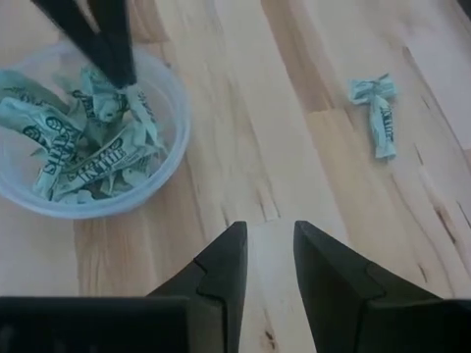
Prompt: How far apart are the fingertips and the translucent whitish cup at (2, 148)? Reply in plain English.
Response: That's about 14.4 cm.

